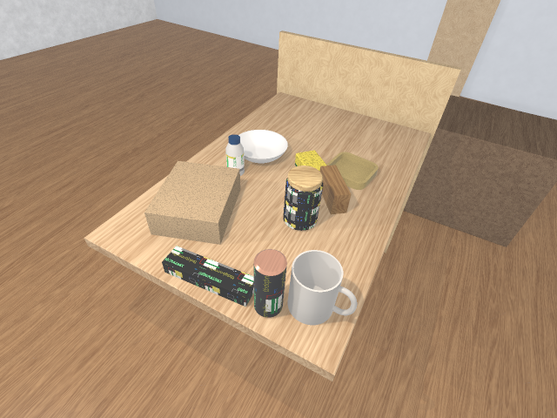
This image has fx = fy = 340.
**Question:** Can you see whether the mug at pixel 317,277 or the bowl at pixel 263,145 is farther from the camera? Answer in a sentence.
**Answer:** The farther one is the bowl.

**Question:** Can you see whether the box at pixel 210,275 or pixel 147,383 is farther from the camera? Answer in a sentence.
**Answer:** The farther one is pixel 147,383.

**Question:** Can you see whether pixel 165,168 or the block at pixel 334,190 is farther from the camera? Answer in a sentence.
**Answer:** The farther one is pixel 165,168.

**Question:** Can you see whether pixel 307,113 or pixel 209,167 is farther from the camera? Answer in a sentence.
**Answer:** The farther one is pixel 307,113.

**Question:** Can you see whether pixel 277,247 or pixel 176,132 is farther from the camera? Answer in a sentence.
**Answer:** The farther one is pixel 176,132.

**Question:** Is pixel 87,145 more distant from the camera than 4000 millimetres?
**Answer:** no

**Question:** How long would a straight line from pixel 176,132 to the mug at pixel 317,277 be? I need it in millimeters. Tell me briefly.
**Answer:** Approximately 1869 millimetres.

